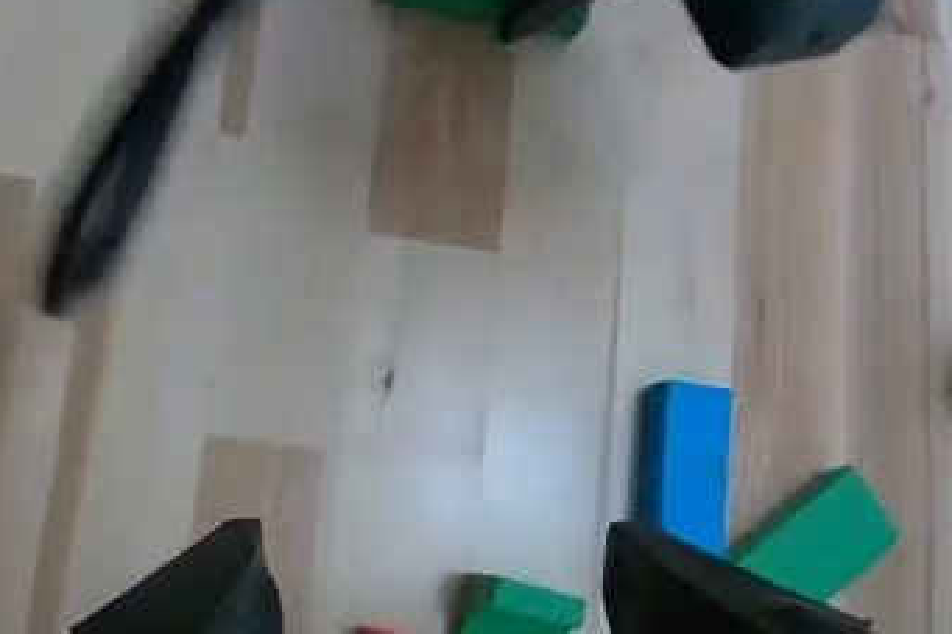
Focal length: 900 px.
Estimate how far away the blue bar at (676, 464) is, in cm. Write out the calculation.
Real size ~ 3.0 cm
Endpoints: (635, 462), (730, 468)
Size in the image = sqrt((730 - 635)**2 + (468 - 462)**2) = 95 px
Depth = focal length * real size / size in the image = 900 * 3.0 / 95 = 28.4 cm
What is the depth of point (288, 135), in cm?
30.0
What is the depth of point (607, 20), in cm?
32.6
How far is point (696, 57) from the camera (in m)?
0.329
